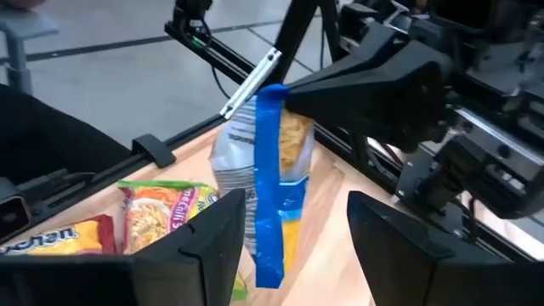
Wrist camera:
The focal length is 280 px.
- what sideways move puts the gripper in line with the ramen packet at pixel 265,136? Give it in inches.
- left 0.6 in
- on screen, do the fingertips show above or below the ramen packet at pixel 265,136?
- below
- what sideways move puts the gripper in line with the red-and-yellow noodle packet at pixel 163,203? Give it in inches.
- left 4.9 in
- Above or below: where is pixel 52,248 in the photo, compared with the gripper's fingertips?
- below
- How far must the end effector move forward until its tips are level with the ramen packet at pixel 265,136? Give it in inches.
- 1.9 in
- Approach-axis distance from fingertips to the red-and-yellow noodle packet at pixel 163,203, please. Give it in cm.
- 15.7 cm
